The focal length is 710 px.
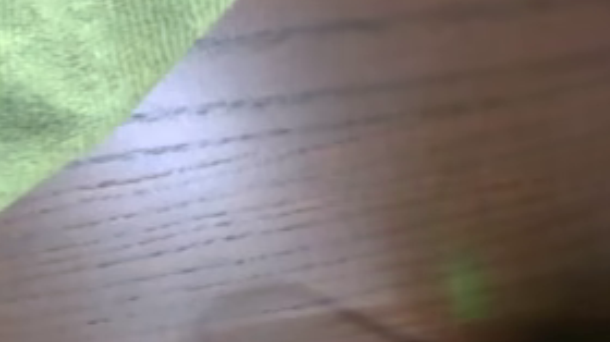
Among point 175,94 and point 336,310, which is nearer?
point 175,94

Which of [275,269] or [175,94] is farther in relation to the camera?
[275,269]

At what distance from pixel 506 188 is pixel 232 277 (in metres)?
0.084

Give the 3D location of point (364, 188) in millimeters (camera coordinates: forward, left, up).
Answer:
(202, -16, -5)

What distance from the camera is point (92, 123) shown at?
17.6cm

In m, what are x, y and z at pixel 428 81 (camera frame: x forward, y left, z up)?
(0.183, -0.031, 0.023)

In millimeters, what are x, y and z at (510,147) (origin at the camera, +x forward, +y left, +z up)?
(198, -55, 7)

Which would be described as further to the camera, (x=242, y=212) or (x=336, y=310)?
(x=336, y=310)

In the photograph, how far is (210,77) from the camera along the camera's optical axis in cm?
17.6

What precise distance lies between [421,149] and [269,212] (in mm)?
46

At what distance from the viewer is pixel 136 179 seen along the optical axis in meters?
0.192

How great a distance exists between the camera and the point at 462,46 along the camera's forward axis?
0.178 metres

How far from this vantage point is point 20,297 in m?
0.215

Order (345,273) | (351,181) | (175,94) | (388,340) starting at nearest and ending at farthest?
(175,94), (351,181), (345,273), (388,340)

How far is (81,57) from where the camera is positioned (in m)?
0.160

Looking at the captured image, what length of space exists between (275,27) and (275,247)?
0.071 meters

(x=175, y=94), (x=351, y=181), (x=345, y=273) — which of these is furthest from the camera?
(x=345, y=273)

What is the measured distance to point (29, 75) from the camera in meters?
0.165

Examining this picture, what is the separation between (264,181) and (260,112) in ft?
0.074

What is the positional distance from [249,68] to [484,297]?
0.364 feet

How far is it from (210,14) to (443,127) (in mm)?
70

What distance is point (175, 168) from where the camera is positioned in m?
0.192

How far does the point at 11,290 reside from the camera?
0.699ft
